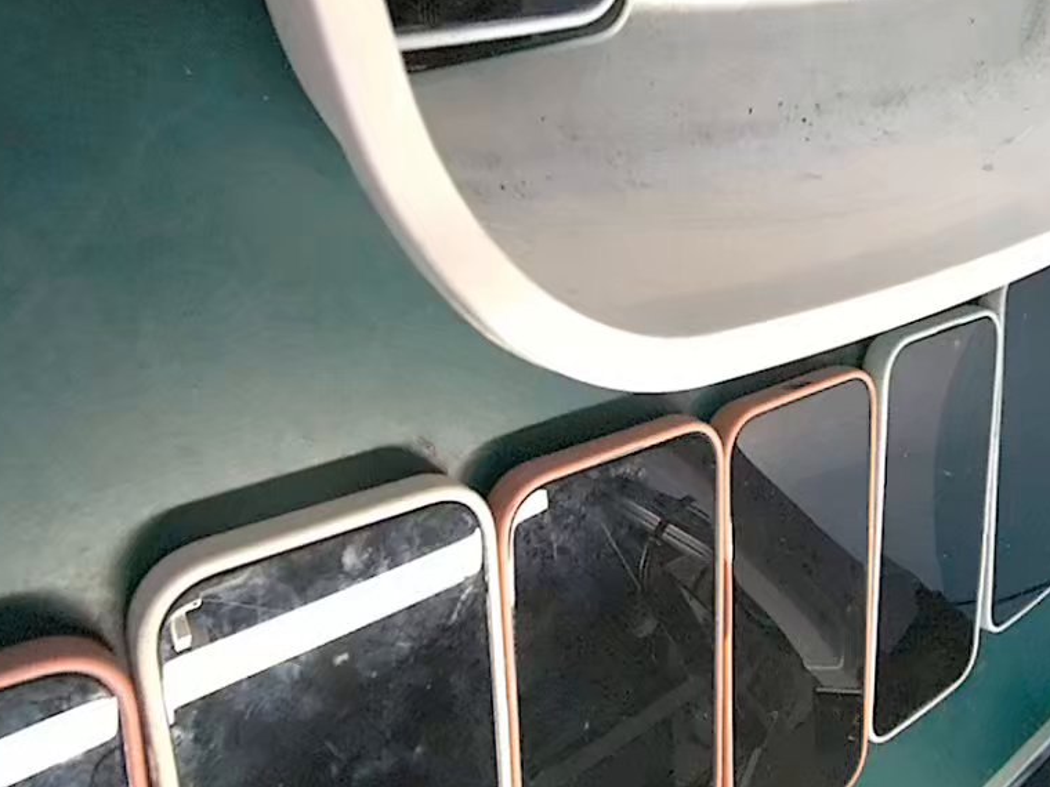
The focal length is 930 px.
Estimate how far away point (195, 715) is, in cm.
18.1
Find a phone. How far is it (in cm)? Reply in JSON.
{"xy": [322, 659], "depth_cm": 19.6}
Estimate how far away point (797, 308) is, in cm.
17.0
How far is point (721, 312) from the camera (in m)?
0.17
